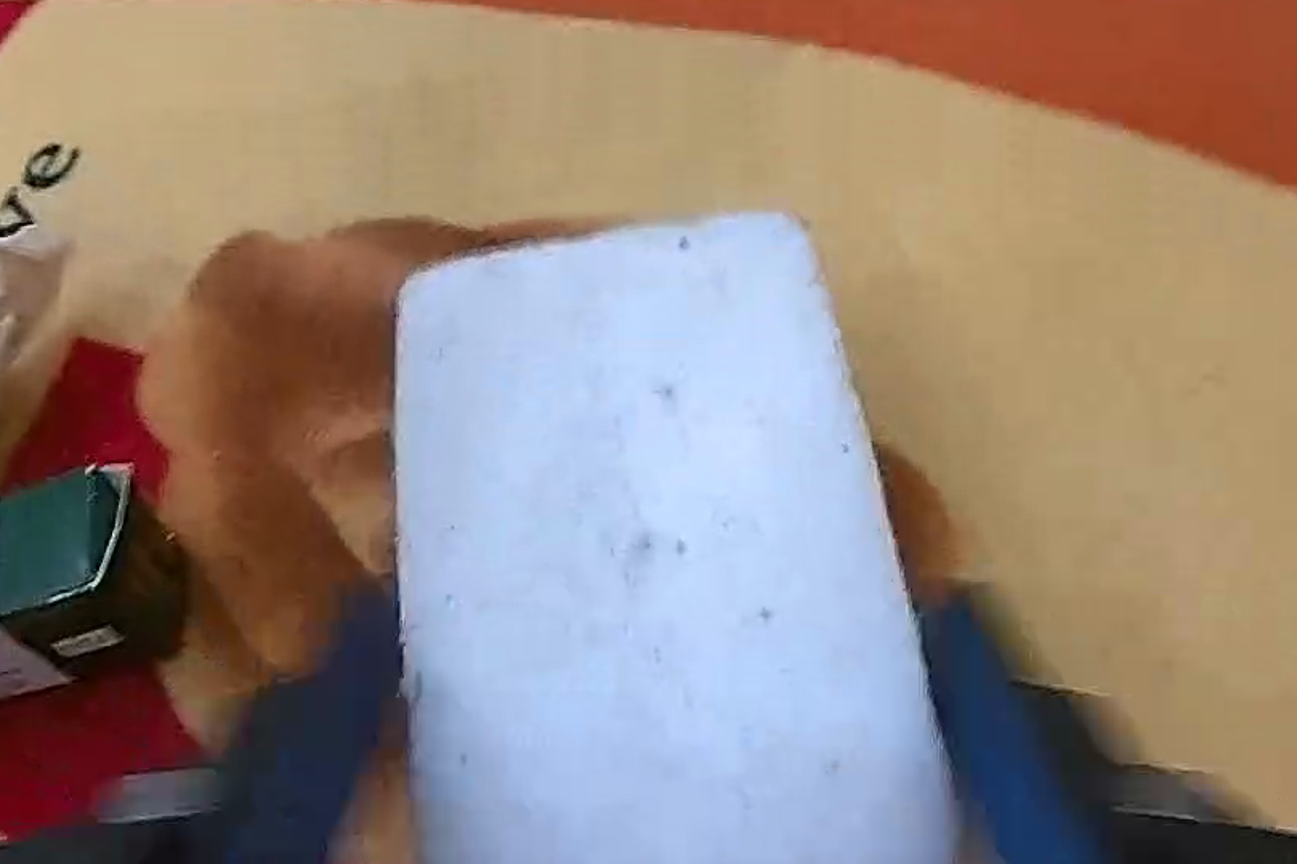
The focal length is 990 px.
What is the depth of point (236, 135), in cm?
18.9
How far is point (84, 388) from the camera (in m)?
0.162
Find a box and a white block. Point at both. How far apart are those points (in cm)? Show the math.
Box: at (36, 587), depth ≈ 11.8 cm
White block: at (667, 690), depth ≈ 9.6 cm
Offset across the image ≈ 8.8 cm
Depth offset = 11.8 - 9.6 = 2.2 cm
Total distance = sqrt(offset across the image^2 + depth offset^2) = sqrt(8.8^2 + 2.2^2) = 9.1 cm
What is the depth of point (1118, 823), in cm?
7.2
